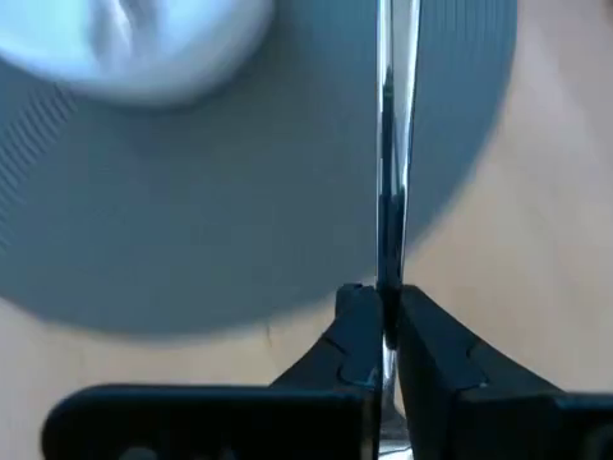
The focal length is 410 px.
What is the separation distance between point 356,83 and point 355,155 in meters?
0.040

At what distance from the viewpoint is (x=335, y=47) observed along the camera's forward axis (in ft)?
0.757

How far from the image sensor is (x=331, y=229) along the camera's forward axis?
0.744ft

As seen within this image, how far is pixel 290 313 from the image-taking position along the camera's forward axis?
234mm

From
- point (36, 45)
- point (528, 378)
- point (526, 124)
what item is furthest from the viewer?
point (526, 124)

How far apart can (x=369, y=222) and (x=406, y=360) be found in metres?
0.147

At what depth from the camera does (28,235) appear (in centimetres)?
24.3

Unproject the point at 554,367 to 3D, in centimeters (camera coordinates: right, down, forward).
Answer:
(13.3, 7.3, 20.9)

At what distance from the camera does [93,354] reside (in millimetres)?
248

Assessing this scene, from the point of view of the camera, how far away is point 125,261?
0.238 metres

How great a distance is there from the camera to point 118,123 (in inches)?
9.53

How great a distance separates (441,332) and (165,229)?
0.192 meters

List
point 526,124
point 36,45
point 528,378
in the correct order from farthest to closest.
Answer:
point 526,124
point 36,45
point 528,378

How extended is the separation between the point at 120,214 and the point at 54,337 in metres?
0.085

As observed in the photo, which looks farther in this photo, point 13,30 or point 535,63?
point 535,63

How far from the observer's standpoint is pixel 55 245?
9.57 inches

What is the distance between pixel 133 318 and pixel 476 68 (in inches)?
9.75

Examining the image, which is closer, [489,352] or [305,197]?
[489,352]

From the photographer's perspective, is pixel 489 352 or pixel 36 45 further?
pixel 36 45

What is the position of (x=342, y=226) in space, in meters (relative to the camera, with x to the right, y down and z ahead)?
(0.020, -0.002, 0.226)

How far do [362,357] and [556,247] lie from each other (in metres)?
0.204

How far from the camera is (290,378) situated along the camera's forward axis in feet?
0.200

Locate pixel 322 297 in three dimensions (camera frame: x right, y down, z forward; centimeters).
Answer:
(0.9, 3.6, 22.0)
